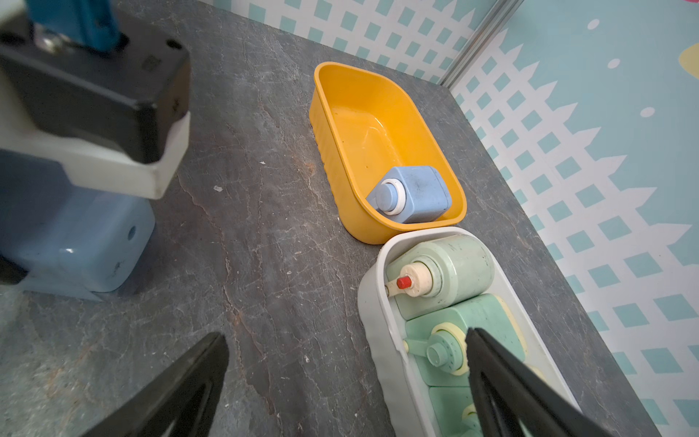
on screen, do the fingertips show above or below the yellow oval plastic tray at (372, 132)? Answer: below
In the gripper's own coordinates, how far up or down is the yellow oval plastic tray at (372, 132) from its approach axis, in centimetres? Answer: up 1.7
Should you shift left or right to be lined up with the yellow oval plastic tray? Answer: right
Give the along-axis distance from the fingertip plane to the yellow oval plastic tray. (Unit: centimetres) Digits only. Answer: 34.9
